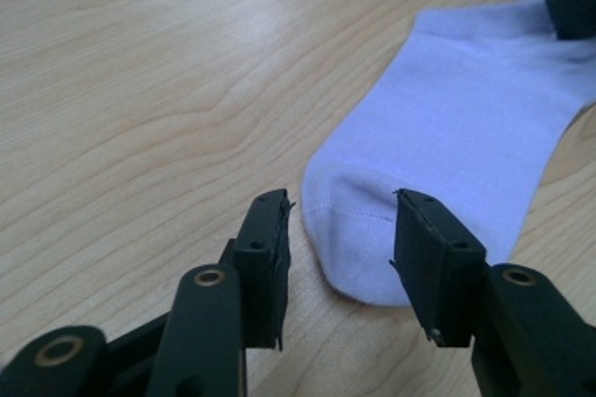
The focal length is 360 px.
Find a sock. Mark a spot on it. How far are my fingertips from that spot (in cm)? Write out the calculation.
Where the fingertips would meet: pixel (337, 222), depth ≈ 11.4 cm
Sock: pixel (454, 128), depth ≈ 15.8 cm
Ahead = object depth − fingertip depth = 15.8 − 11.4 = 4.4 cm
Right of the fingertips ≈ 5.5 cm
Down from the fingertips ≈ -3.9 cm
Straight-line distance = √(ahead² + right² + down²) = √(4.4² + 5.5² + (-3.9)²) = 8.1 cm
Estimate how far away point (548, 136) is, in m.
0.156
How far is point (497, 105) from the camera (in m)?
0.164
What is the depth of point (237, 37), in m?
0.188
